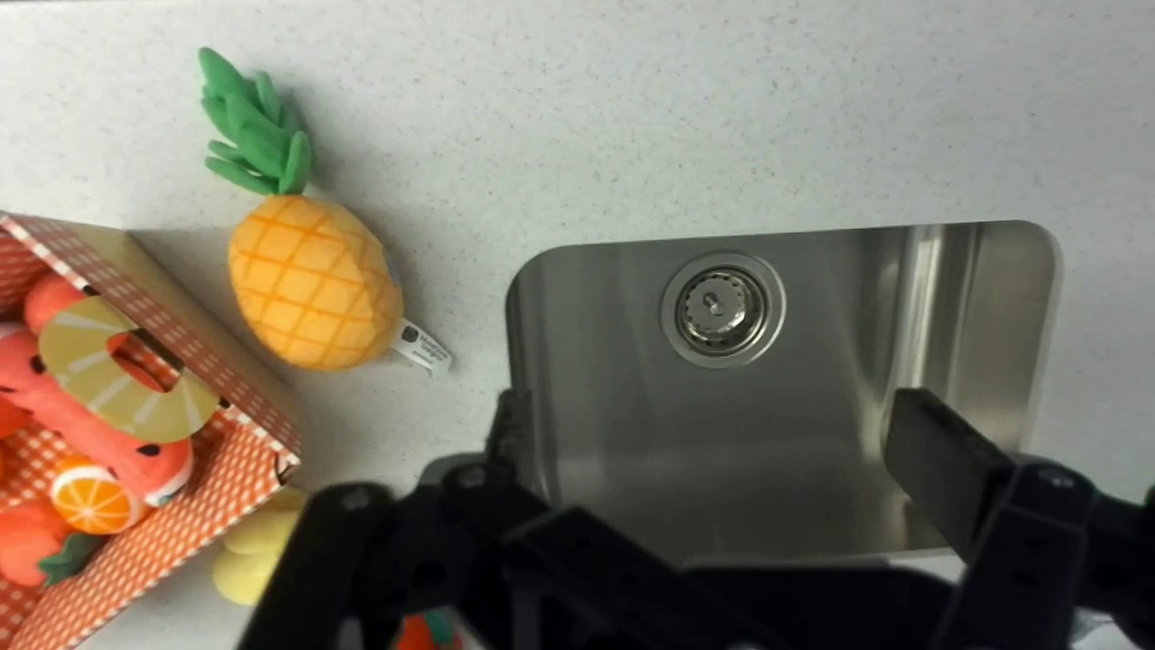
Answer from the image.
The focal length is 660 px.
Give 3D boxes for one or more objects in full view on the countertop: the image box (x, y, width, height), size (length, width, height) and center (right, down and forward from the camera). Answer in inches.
1. pineapple plush toy: [199, 49, 203, 321]; [6.6, 2.9, 3.1]; [-6.2, -2.4, 14.2] in

